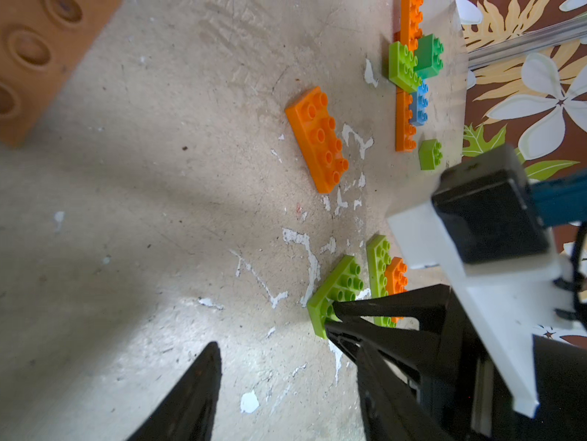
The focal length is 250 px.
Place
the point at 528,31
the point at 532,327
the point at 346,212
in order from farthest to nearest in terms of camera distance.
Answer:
the point at 528,31 > the point at 346,212 > the point at 532,327

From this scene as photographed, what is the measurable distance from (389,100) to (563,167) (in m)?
0.587

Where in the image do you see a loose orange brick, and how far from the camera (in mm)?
[318, 139], 163 mm

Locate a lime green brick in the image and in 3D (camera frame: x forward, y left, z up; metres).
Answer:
[339, 290], at (0.198, -0.037, -0.052)

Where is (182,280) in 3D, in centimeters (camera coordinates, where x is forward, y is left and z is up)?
(11.6, 5.2, -2.6)

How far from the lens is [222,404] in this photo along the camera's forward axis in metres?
0.137

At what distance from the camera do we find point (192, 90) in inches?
4.44

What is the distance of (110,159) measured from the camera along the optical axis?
0.092 metres

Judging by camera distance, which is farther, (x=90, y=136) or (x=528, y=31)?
(x=528, y=31)

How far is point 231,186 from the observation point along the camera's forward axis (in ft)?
0.433

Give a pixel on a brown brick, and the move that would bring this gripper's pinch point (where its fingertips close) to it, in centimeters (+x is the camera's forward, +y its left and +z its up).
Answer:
(0, 65), offset (-3.2, 7.7, 8.8)

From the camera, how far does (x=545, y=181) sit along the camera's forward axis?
83mm

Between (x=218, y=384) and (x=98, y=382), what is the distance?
0.046 metres

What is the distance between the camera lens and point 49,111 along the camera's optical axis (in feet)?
0.259

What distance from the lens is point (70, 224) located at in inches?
3.33

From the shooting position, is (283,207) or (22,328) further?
(283,207)

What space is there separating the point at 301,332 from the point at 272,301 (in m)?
0.043

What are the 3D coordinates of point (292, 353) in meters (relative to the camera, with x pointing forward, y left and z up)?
(0.180, 0.001, -0.090)

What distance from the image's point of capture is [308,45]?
0.563 ft

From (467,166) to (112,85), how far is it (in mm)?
138
